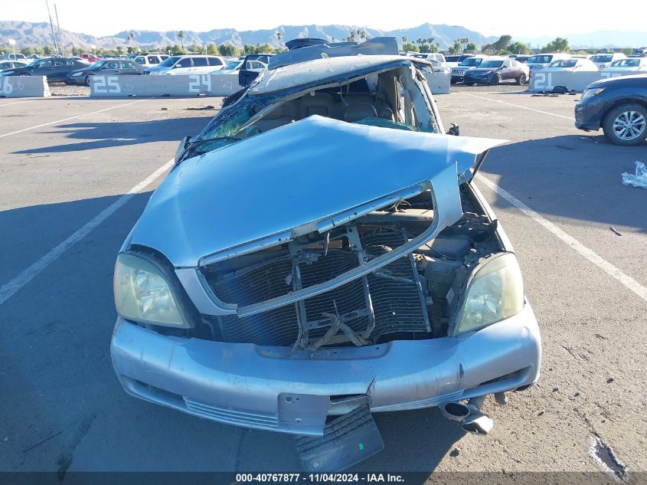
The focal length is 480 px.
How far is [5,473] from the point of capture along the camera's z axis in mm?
2250

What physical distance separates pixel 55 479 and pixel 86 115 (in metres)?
14.7

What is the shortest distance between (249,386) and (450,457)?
1056 mm

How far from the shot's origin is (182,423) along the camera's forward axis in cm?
256

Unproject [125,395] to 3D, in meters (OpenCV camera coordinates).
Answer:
(-1.13, 0.87, 2.75)

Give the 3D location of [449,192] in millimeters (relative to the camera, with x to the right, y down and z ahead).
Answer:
(573, -226, 2188)

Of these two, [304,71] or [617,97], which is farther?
[617,97]

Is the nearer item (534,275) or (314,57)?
(534,275)

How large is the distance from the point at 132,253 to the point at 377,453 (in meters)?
1.51

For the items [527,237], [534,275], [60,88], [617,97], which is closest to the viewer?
[534,275]

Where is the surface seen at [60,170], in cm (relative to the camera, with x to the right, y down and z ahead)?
(-434, -119, 794)

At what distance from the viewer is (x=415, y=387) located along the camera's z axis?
2033 mm

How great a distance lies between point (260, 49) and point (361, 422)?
73.1 meters

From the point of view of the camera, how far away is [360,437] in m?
2.13

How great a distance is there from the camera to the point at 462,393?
6.98 ft

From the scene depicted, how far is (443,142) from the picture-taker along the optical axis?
2422 mm

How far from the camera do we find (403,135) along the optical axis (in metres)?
2.62

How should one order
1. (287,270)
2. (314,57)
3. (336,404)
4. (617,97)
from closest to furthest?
(336,404)
(287,270)
(314,57)
(617,97)

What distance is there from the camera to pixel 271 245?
6.98 ft

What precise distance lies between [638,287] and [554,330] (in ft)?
3.68

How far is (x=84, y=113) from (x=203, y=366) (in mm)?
15646

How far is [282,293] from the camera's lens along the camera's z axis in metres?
2.41

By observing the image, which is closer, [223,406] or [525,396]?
[223,406]
